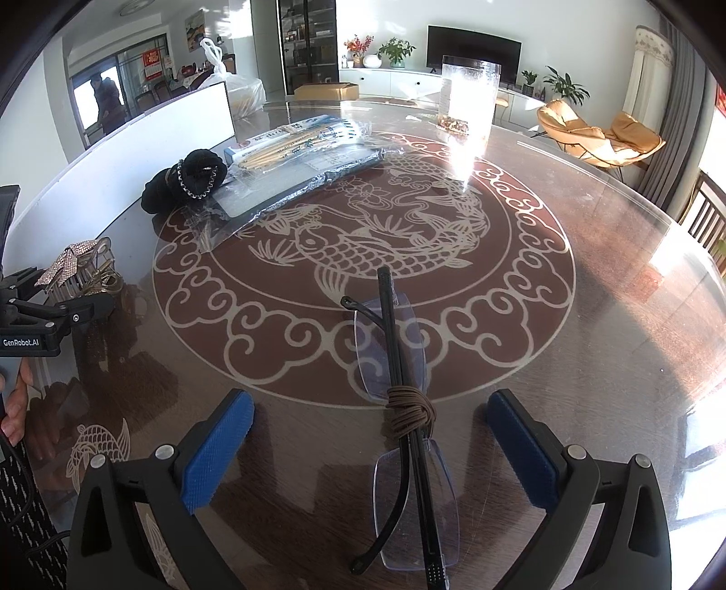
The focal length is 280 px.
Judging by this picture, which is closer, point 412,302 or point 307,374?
point 307,374

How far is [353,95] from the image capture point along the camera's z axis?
7.419 ft

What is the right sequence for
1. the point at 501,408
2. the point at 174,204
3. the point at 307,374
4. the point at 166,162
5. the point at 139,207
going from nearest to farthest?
the point at 501,408 < the point at 307,374 < the point at 174,204 < the point at 139,207 < the point at 166,162

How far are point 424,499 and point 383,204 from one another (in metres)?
0.191

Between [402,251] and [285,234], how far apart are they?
8.0 centimetres

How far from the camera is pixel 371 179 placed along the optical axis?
227 millimetres

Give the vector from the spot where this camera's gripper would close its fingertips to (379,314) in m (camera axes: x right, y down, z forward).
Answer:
(0.005, -0.035, 0.011)

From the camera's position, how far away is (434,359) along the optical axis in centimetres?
12.6

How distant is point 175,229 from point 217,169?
0.212 ft

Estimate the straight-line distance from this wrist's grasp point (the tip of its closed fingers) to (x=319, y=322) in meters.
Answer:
0.041

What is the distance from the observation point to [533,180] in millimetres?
245

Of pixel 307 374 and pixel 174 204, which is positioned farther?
pixel 174 204

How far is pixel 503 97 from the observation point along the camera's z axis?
1761mm

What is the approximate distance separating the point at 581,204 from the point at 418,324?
261 millimetres

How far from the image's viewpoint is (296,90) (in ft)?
7.396

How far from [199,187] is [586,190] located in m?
0.435

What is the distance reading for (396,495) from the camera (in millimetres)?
91

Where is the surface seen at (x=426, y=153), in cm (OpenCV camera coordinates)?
(6.5, -17.2, 26.7)

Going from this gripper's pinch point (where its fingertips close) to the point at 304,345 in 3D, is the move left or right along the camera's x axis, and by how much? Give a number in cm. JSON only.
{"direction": "left", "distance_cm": 3.1}

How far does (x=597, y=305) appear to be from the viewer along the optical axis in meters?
0.144

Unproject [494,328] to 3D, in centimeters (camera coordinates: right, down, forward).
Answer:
(6.6, 0.9, 13.5)

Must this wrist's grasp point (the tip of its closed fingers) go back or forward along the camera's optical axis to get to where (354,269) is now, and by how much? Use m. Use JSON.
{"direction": "forward", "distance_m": 0.031}

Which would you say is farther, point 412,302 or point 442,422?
point 412,302

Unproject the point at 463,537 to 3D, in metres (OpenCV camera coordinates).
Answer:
(0.038, 0.089, 0.078)

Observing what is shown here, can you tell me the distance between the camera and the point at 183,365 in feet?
0.405

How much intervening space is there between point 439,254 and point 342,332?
0.263ft

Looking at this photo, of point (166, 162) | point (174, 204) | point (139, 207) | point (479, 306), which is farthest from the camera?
point (166, 162)
